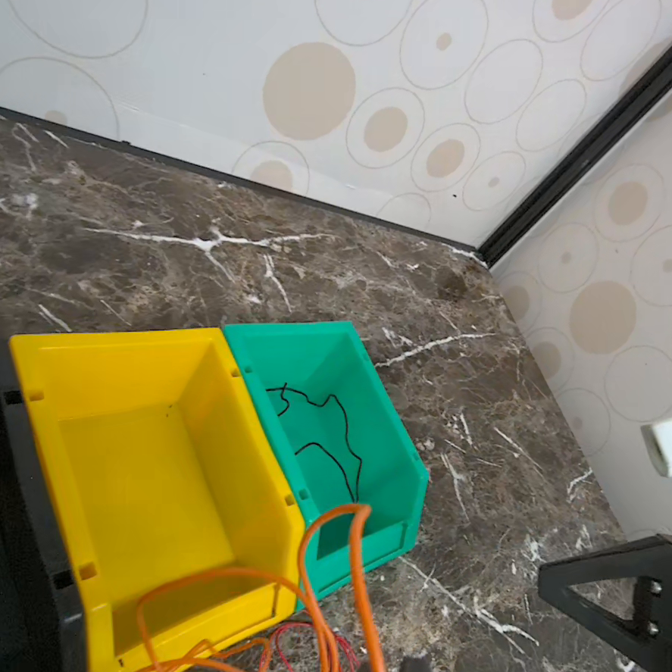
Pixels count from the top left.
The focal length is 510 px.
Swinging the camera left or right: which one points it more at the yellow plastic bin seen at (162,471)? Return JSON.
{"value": "left"}

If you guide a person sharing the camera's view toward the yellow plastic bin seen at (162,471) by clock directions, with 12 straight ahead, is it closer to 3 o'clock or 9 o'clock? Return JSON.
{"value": "9 o'clock"}

